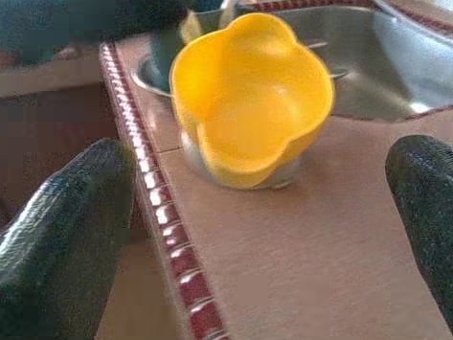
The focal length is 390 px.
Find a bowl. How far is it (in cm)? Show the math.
Position in the image: (253, 109)
Edge pixels: (177, 55), (313, 141)
Size in the image = √((313 − 177)² + (141 − 55)²) = 161 px
Real size ≈ 10.4 cm
Depth = focal length × real size / size in the image = 390 × 10.4 / 161 = 25.2 cm
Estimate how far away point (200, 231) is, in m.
0.231
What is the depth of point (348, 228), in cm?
23.2
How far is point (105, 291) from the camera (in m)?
0.078
